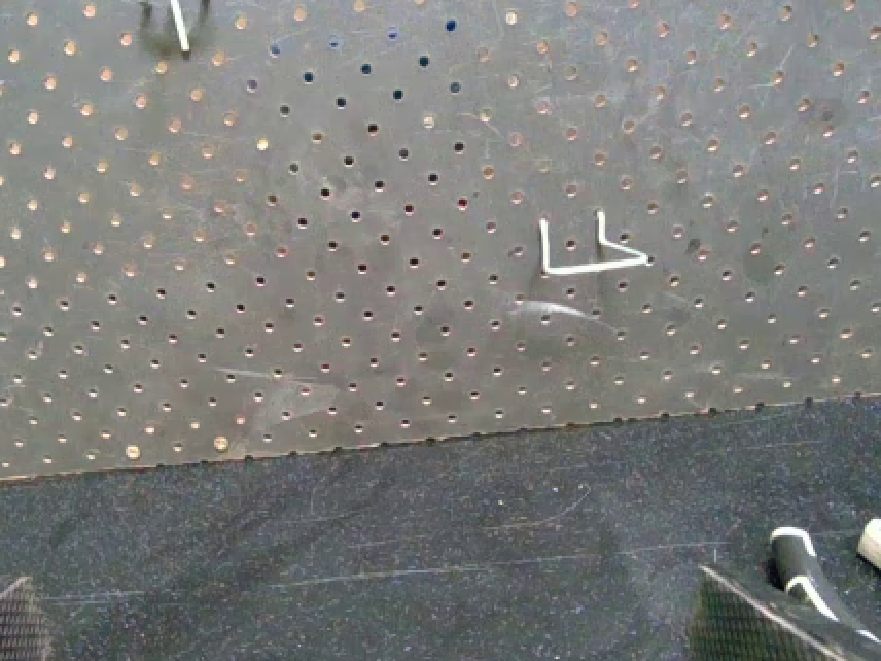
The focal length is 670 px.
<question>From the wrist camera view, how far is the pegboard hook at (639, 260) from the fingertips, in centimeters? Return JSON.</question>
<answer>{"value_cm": 28.3}</answer>
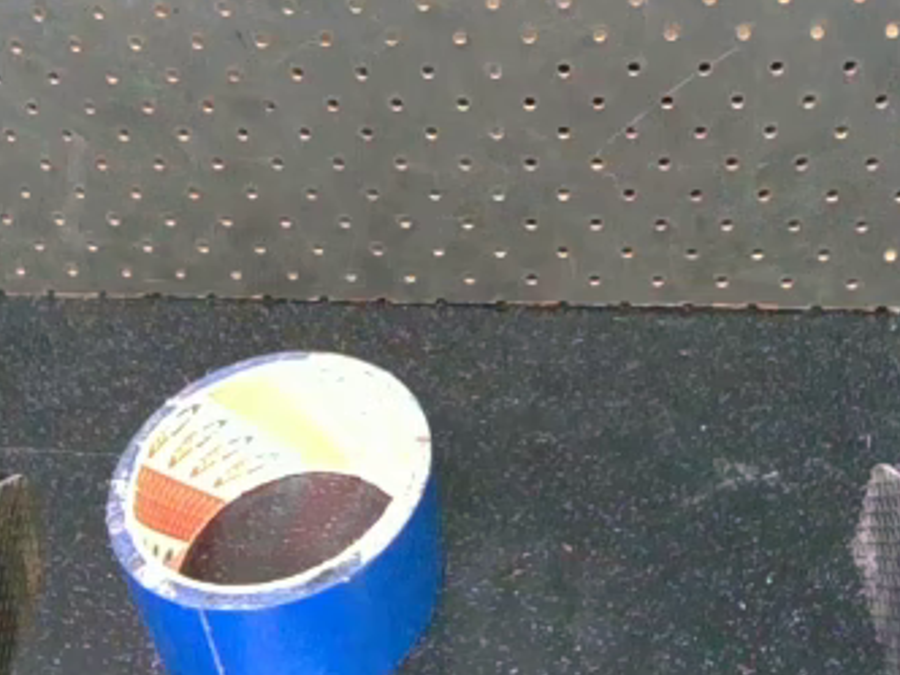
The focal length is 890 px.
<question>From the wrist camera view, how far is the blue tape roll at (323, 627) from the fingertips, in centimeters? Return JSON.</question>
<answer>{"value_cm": 12.9}</answer>
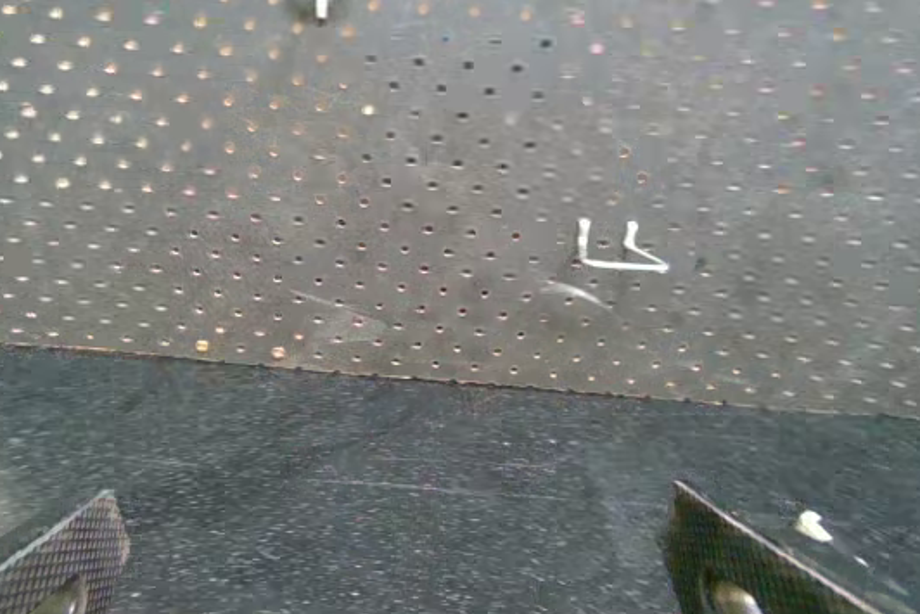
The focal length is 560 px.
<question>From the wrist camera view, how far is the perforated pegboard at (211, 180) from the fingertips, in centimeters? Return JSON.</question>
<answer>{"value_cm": 27.6}</answer>
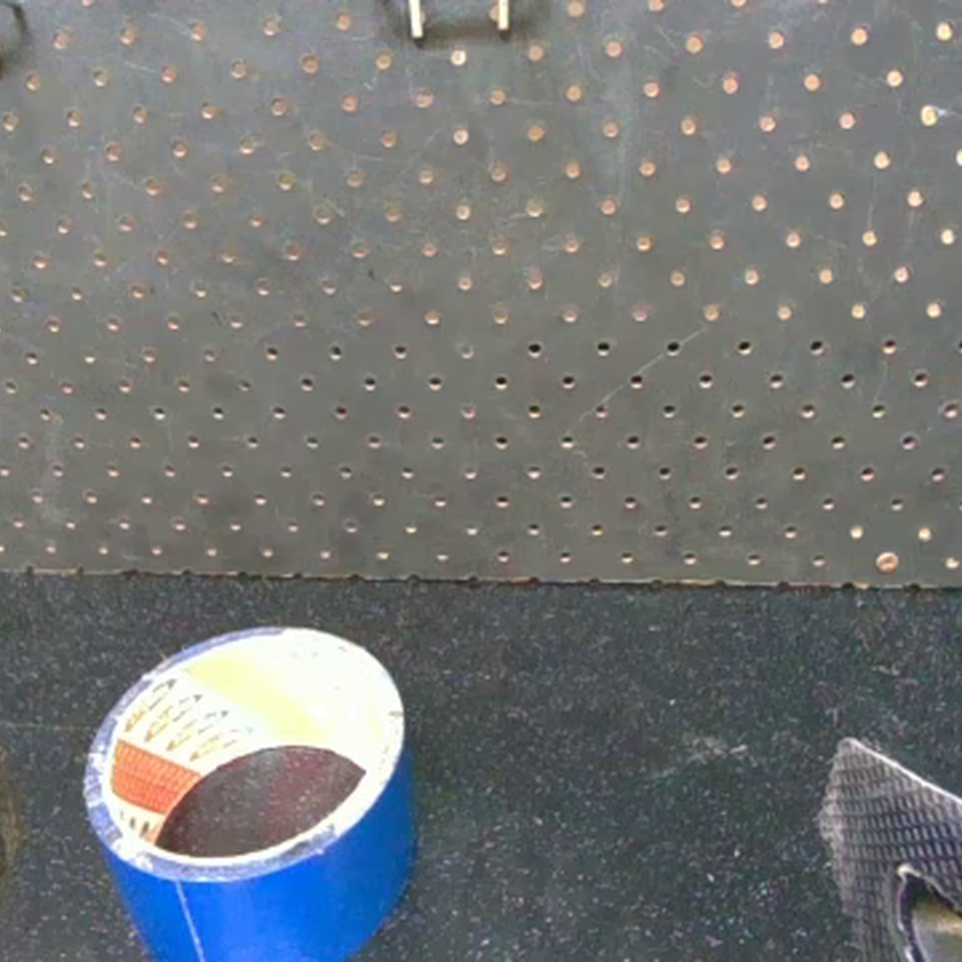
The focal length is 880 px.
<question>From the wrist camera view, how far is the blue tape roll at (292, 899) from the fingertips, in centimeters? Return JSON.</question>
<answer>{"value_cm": 12.8}</answer>
